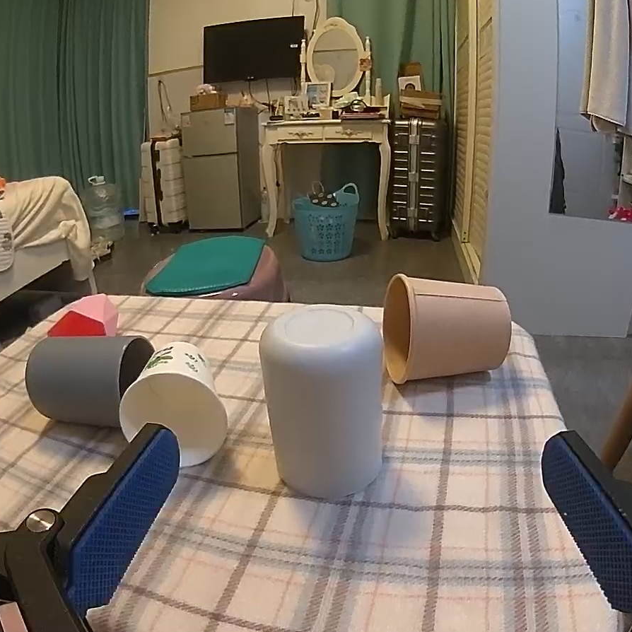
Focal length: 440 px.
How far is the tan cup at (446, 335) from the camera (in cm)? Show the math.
True size ≈ 7.4 cm
Edges: (444, 376), (449, 282)
Size in pixels = √((449 - 444)² + (376 - 282)²) = 94 px
Distance from the camera = focal length × true size / size in pixels = 440 × 7.4 / 94 = 34.6 cm
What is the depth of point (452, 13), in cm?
230.3
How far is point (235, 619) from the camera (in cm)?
16.7
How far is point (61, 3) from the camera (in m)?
2.419
